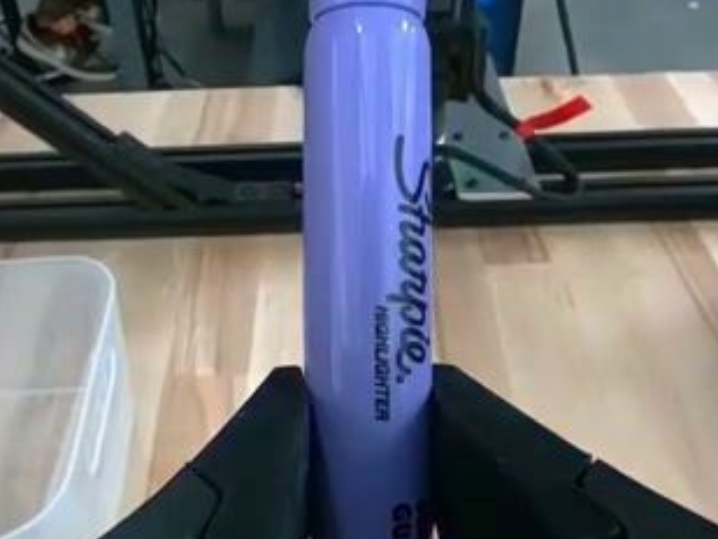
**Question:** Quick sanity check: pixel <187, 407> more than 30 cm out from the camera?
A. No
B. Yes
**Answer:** B

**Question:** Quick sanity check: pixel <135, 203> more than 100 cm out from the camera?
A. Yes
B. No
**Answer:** B

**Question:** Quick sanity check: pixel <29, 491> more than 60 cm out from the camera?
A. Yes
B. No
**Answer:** B

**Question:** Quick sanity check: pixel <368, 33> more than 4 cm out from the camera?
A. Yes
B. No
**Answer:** A

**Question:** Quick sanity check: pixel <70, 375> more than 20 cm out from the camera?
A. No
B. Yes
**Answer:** B

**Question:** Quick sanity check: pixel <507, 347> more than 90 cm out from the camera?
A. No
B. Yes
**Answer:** A

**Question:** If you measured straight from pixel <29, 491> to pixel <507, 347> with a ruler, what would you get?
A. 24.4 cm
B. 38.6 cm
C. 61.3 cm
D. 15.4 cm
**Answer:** A

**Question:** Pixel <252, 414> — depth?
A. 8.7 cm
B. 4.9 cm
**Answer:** A

